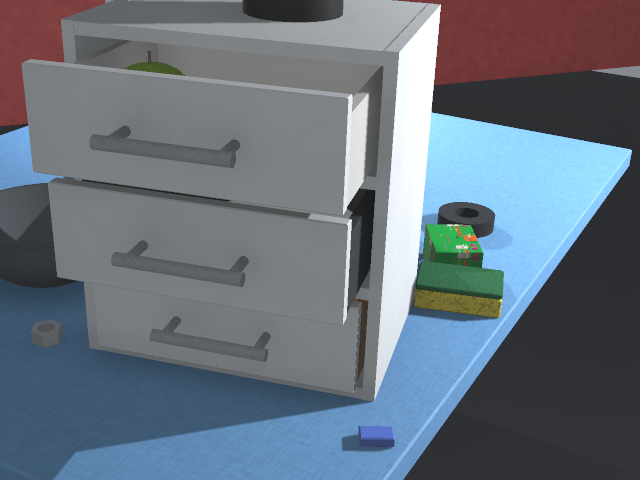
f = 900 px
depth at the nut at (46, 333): 85.5 centimeters
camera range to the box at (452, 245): 100.2 centimeters
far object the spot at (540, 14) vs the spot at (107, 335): the spot at (540, 14)
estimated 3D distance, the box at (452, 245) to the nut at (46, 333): 44.1 centimeters
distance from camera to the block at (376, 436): 73.7 centimeters
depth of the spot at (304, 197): 63.7 centimeters
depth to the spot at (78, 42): 73.8 centimeters
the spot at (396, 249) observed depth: 79.4 centimeters
